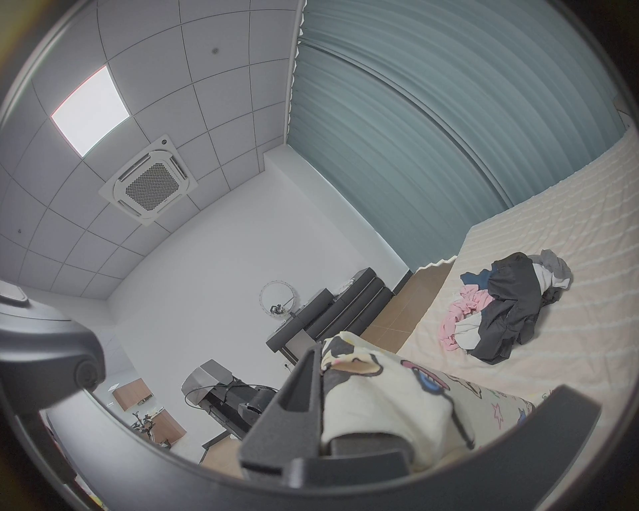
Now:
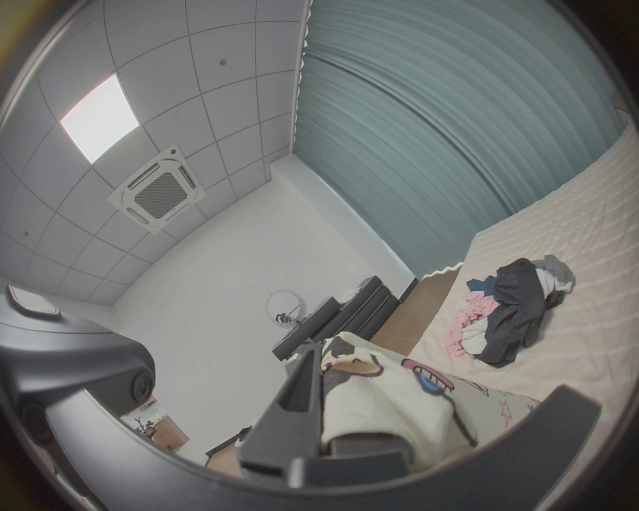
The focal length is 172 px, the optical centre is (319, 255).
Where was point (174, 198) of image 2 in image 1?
[165, 189]
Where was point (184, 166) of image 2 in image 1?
[175, 156]
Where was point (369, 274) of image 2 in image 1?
[363, 266]
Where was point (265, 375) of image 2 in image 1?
[259, 364]
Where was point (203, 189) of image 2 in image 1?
[195, 180]
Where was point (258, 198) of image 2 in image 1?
[251, 188]
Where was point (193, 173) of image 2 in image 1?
[185, 163]
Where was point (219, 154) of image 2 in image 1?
[211, 143]
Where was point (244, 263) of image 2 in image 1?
[237, 254]
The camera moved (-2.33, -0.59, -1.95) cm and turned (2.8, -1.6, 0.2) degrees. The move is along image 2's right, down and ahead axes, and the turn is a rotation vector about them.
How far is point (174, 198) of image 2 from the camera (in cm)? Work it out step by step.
Same point in image 1: (165, 189)
Lens distortion: too large to triangulate
Depth ≈ 167.8 cm
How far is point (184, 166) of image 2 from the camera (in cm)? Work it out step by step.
Same point in image 1: (175, 156)
Lens distortion: too large to triangulate
Depth ≈ 149.2 cm
